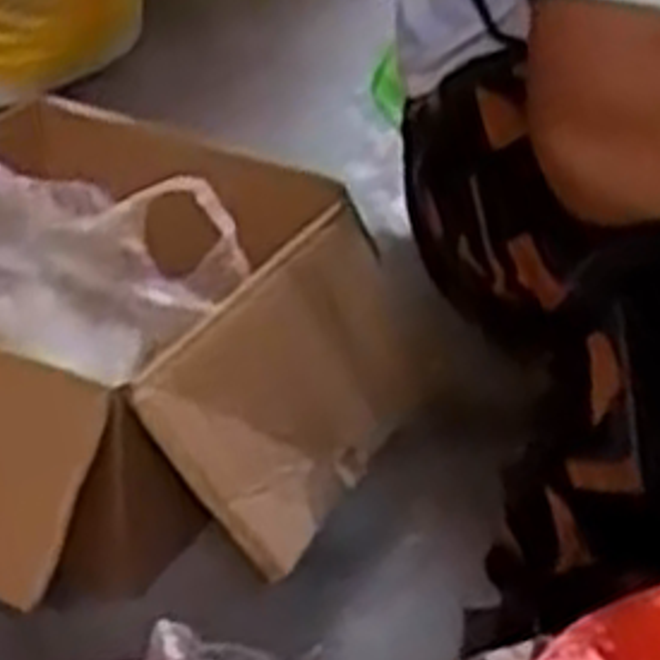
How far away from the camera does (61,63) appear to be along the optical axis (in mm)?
1726

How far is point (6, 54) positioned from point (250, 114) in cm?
26.3

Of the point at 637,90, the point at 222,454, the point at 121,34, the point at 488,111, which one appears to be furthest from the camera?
the point at 121,34

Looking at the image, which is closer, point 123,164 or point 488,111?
point 488,111

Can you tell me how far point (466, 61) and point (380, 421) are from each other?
386mm

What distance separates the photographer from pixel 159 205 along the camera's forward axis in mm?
1204

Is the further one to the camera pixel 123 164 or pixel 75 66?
pixel 75 66

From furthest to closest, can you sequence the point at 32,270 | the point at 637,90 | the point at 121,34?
the point at 121,34 → the point at 32,270 → the point at 637,90

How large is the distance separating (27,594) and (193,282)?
267 millimetres

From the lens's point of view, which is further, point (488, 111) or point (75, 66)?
point (75, 66)

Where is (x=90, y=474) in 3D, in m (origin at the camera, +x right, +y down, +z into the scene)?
(-0.152, 0.091, 1.075)

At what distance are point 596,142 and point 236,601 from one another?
1.950 feet

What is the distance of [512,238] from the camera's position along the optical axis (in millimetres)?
754

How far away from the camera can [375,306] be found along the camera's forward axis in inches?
48.35

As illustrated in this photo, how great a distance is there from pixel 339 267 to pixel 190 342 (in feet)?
0.485

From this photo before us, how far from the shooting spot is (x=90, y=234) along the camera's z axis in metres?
1.219

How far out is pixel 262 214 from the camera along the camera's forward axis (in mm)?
1255

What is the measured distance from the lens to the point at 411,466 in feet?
4.059

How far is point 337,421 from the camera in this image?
1183mm

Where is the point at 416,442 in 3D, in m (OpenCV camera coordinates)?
(0.061, 0.080, 1.241)

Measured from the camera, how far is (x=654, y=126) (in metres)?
0.620

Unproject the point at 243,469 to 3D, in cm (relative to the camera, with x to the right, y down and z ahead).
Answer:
(-5.6, 8.9, 109.9)

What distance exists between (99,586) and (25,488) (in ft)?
0.382
